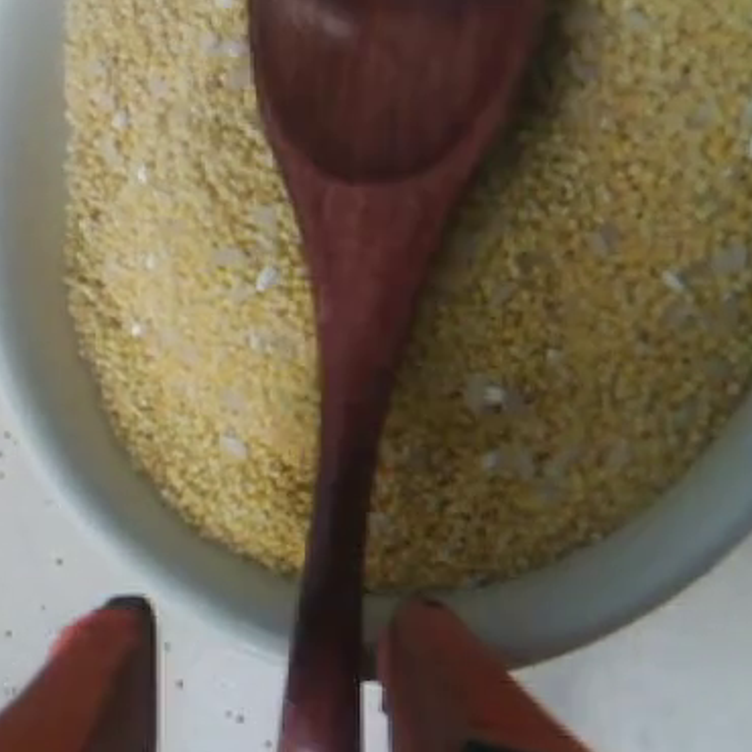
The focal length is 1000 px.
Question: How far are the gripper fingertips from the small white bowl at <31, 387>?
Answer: about 0.063 meters

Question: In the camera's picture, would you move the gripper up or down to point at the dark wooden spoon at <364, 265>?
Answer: up

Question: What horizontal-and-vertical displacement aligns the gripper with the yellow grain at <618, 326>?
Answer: 0.040 meters to the right, then 0.038 meters up

